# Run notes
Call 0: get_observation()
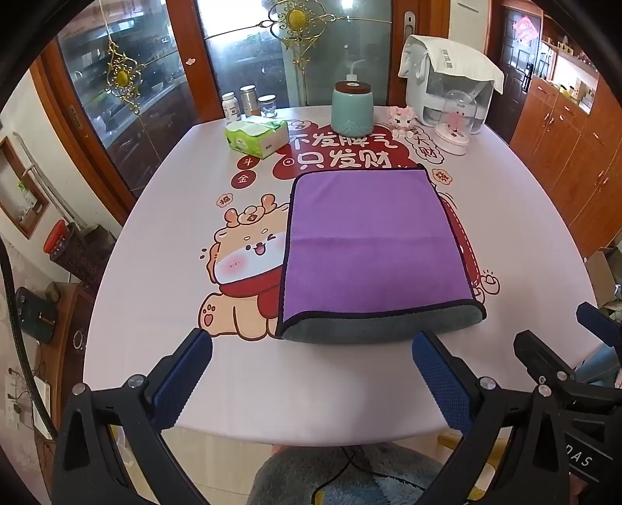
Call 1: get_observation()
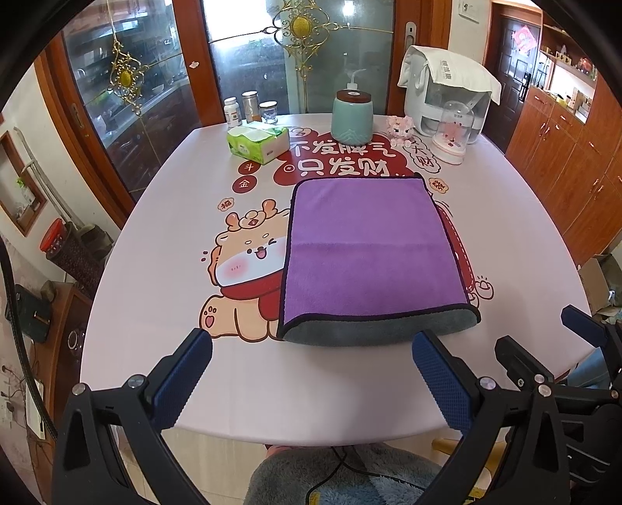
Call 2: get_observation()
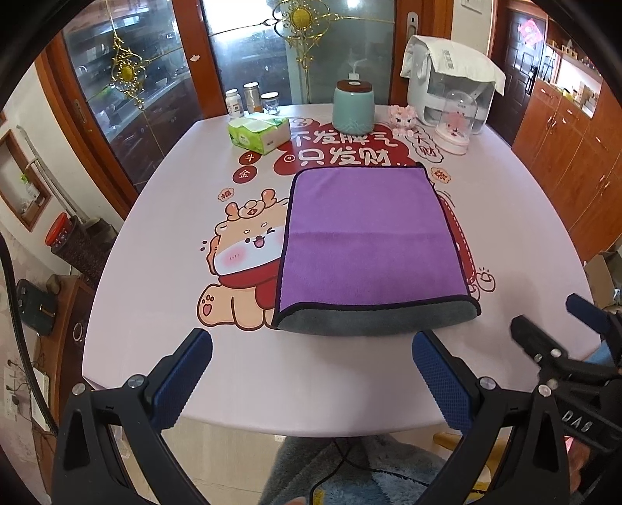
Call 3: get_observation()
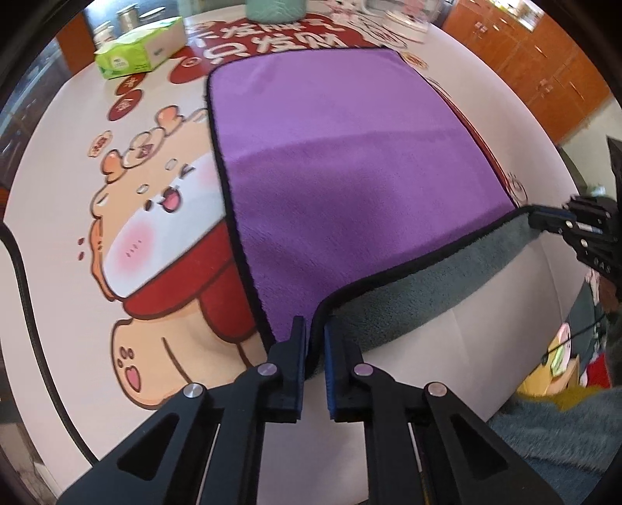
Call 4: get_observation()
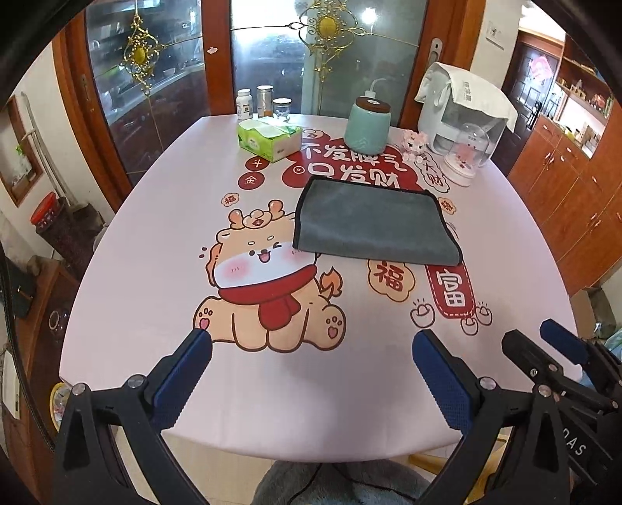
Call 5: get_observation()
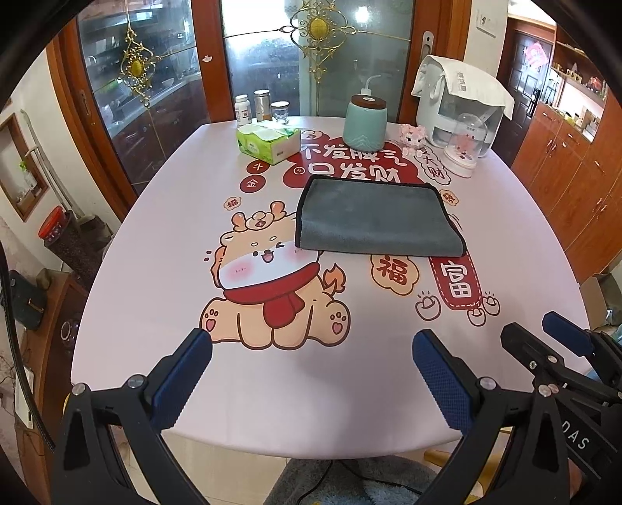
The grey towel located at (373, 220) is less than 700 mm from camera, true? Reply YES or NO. YES
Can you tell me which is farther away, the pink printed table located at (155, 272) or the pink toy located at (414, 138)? the pink toy
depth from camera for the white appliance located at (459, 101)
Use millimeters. 477 mm
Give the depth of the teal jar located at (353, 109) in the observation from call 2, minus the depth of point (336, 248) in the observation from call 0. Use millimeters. 122 mm
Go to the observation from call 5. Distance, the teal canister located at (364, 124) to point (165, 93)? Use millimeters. 1584 mm
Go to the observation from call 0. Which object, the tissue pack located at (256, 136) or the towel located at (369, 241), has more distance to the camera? the tissue pack
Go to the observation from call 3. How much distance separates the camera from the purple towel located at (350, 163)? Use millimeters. 177 mm
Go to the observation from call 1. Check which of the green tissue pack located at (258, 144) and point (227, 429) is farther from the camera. the green tissue pack located at (258, 144)
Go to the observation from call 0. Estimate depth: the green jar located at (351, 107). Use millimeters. 474 mm
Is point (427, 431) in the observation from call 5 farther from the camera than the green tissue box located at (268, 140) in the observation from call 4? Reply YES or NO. NO
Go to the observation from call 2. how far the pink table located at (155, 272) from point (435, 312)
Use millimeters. 463 mm
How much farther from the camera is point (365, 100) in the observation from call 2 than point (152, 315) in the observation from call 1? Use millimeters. 136 mm
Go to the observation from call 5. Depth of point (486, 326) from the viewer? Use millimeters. 298 mm
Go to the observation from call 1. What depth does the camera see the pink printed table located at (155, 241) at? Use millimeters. 421 mm
